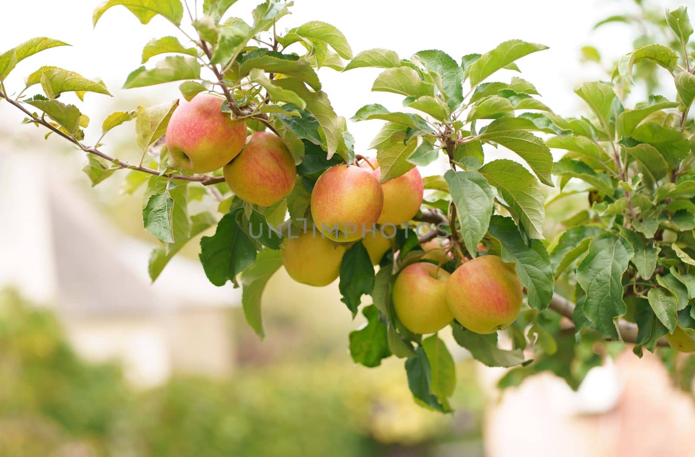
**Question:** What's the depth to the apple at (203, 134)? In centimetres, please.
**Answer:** Roughly 77.6 centimetres.

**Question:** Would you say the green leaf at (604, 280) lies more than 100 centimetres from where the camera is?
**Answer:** No.

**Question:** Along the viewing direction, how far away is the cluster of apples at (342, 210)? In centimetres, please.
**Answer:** Roughly 80.7 centimetres.

